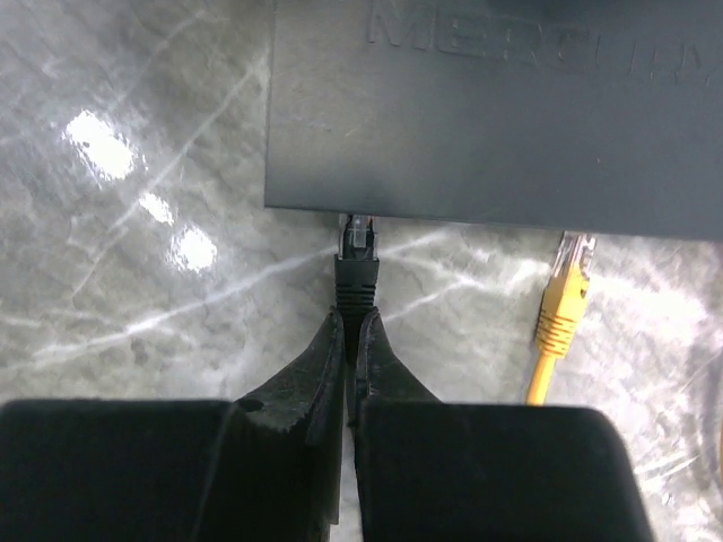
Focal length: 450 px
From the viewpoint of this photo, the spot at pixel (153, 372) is 147 mm away.
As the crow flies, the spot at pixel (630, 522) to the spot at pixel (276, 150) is 116 mm.
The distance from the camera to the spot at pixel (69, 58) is 126 mm.
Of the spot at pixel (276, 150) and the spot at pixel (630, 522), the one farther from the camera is the spot at pixel (276, 150).
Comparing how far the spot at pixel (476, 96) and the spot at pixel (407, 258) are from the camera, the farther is the spot at pixel (407, 258).
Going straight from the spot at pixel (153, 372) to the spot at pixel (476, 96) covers 133 mm.
